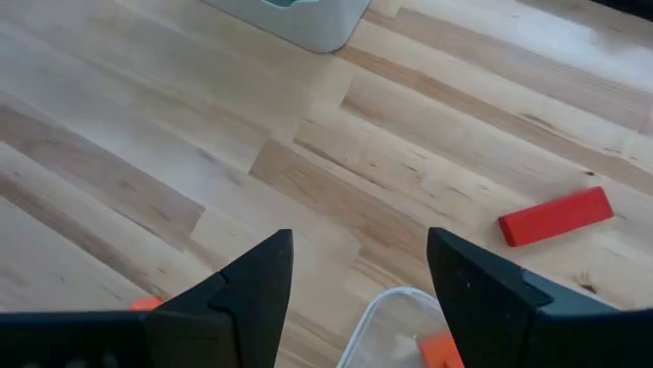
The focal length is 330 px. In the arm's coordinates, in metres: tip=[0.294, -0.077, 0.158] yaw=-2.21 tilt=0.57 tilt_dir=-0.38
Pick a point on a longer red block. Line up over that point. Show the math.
Longer red block: pixel (538, 223)
Where the gripper would land: (378, 245)
Gap right in the image ≈ 0.122 m
Gap up in the image ≈ 0.017 m
Image right, in the arm's axes = (cos(yaw), sin(yaw)) = (cos(-2.21), sin(-2.21)) = (-0.597, -0.803)
Image up, in the arm's axes = (-sin(yaw), cos(yaw)) = (0.803, -0.597)
Move = gap right × image right + gap up × image up = 0.122 × (-0.597, -0.803) + 0.017 × (0.803, -0.597) = (-0.059, -0.108) m
Goal = tip + move = (0.294, -0.077) + (-0.059, -0.108) = (0.235, -0.185) m
Length of the move = √((-0.059)² + (-0.108)²) = 0.123 m
Lined up before the move (within 0.02 m)? 0.123 ≥ 0.02, so no
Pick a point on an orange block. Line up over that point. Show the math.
Orange block: pixel (439, 349)
Where the gripper would land: (378, 245)
Gap right in the image ≈ 0.043 m
Gap up in the image ≈ -0.076 m
Image right, in the arm's axes = (cos(yaw), sin(yaw)) = (cos(-2.21), sin(-2.21)) = (-0.597, -0.803)
Image up, in the arm's axes = (-sin(yaw), cos(yaw)) = (0.803, -0.597)
Move = gap right × image right + gap up × image up = 0.043 × (-0.597, -0.803) + (-0.076) × (0.803, -0.597) = (-0.087, 0.011) m
Goal = tip + move = (0.294, -0.077) + (-0.087, 0.011) = (0.207, -0.066) m
Length of the move = √((-0.087)² + 0.011²) = 0.088 m
Lined up before the move (within 0.02 m)? 0.088 ≥ 0.02, so no
